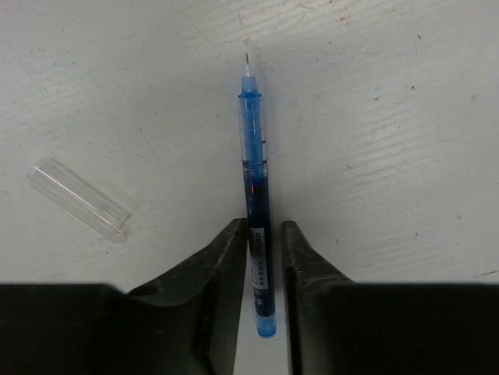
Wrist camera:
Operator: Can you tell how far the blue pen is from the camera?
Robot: Around 0.134 m
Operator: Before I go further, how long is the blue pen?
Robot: Around 0.124 m
